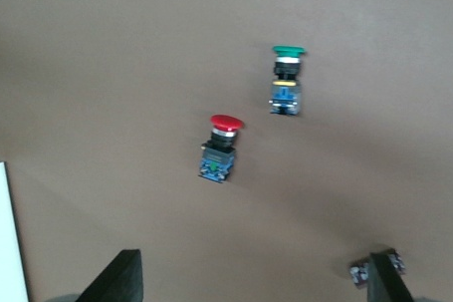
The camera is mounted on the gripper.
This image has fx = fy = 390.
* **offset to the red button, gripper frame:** left: 57 millimetres, up: 24 millimetres, forward: 305 millimetres
